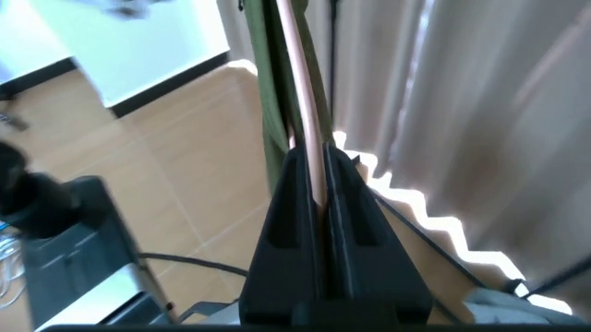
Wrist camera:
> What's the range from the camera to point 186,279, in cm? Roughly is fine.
Roughly 122 cm.
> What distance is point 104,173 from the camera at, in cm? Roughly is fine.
Roughly 165 cm.
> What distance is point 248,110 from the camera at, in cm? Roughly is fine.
Roughly 177 cm.
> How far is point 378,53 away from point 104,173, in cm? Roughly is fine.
Roughly 154 cm.
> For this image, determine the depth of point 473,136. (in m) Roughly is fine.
Roughly 0.85 m.
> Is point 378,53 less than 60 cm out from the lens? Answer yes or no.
No.
